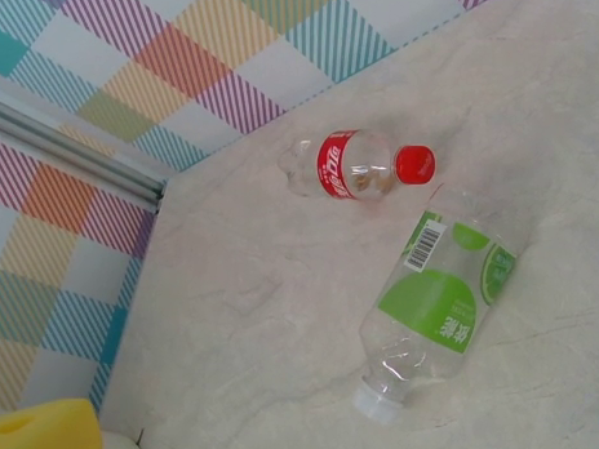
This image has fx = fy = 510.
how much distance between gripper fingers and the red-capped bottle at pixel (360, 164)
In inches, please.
~13.2 inches.
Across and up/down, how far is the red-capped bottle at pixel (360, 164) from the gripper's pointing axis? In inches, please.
Right: 0.5 inches, down: 2.5 inches.
